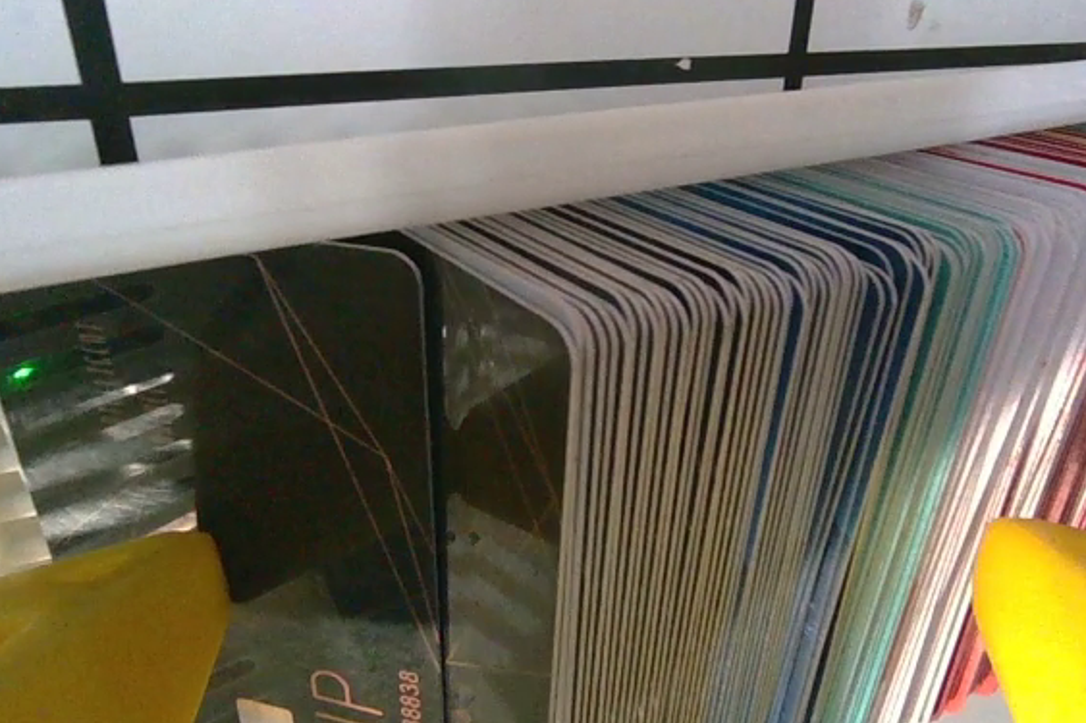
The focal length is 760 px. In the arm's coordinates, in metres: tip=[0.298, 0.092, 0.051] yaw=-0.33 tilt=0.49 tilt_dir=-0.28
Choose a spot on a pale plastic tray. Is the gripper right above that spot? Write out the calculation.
Pale plastic tray: at (539, 159)
Where the gripper would land: (593, 564)
Gap right in the picture ≈ -0.005 m
Gap up in the picture ≈ 0.052 m
Picture right, in the arm's axes = (cos(yaw), sin(yaw)) = (cos(-0.33), sin(-0.33)) = (0.946, -0.324)
Picture up, in the arm's axes = (-sin(yaw), cos(yaw)) = (0.324, 0.946)
Move = gap right × picture right + gap up × picture up = -0.005 × (0.946, -0.324) + 0.052 × (0.324, 0.946) = (0.012, 0.051) m
Target = tip + move = (0.298, 0.092) + (0.012, 0.051) = (0.310, 0.143) m
Length of the move = √(0.012² + 0.051²) = 0.052 m
Lined up (within 0.02 m)? 0.052 ≥ 0.02, so no
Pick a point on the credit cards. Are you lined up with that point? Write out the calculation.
Credit cards: at (733, 450)
Where the gripper would land: (593, 564)
Gap right in the picture ≈ 0.005 m
Gap up in the picture ≈ 0.028 m
Picture right, in the arm's axes = (cos(yaw), sin(yaw)) = (cos(-0.33), sin(-0.33)) = (0.946, -0.324)
Picture up, in the arm's axes = (-sin(yaw), cos(yaw)) = (0.324, 0.946)
Move = gap right × picture right + gap up × picture up = 0.005 × (0.946, -0.324) + 0.028 × (0.324, 0.946) = (0.014, 0.025) m
Target = tip + move = (0.298, 0.092) + (0.014, 0.025) = (0.312, 0.117) m
Length of the move = √(0.014² + 0.025²) = 0.029 m
Lined up (within 0.02 m)? 0.029 ≥ 0.02, so no
